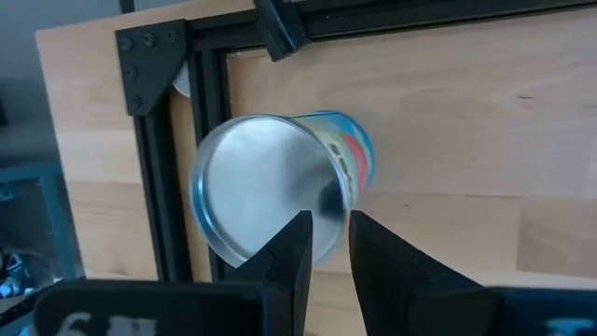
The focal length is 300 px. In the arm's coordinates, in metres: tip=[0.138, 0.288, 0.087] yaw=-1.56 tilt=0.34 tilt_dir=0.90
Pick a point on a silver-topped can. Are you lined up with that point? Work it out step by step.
Silver-topped can: at (281, 164)
Where the gripper would land: (333, 215)
Offset right in the picture ≈ -0.021 m
Offset up in the picture ≈ 0.020 m
Picture right, in the arm's axes = (cos(yaw), sin(yaw)) = (cos(-1.56), sin(-1.56)) = (0.011, -1.000)
Picture up, in the arm's axes = (-sin(yaw), cos(yaw)) = (1.000, 0.011)
Move = offset right · picture right + offset up · picture up = -0.021 · (0.011, -1.000) + 0.020 · (1.000, 0.011) = (0.020, 0.021) m
Goal = tip + move = (0.138, 0.288) + (0.020, 0.021) = (0.158, 0.309) m
Distance to move = √(0.020² + 0.021²) = 0.029 m
Lined up (within 0.02 m)? 0.029 ≥ 0.02, so no
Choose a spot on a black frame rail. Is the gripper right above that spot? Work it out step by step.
Black frame rail: at (276, 27)
Where the gripper would land: (333, 215)
Offset right in the picture ≈ -0.045 m
Offset up in the picture ≈ 0.093 m
Picture right, in the arm's axes = (cos(yaw), sin(yaw)) = (cos(-1.56), sin(-1.56)) = (0.011, -1.000)
Picture up, in the arm's axes = (-sin(yaw), cos(yaw)) = (1.000, 0.011)
Move = offset right · picture right + offset up · picture up = -0.045 · (0.011, -1.000) + 0.093 · (1.000, 0.011) = (0.093, 0.046) m
Goal = tip + move = (0.138, 0.288) + (0.093, 0.046) = (0.231, 0.334) m
Distance to move = √(0.093² + 0.046²) = 0.104 m
Lined up (within 0.02 m)? 0.104 ≥ 0.02, so no
